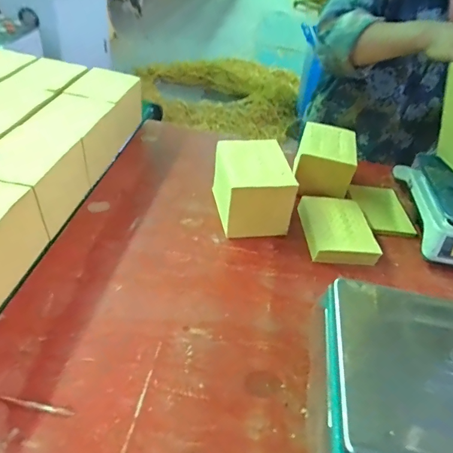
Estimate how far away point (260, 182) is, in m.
0.693
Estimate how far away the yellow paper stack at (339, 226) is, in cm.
75.1
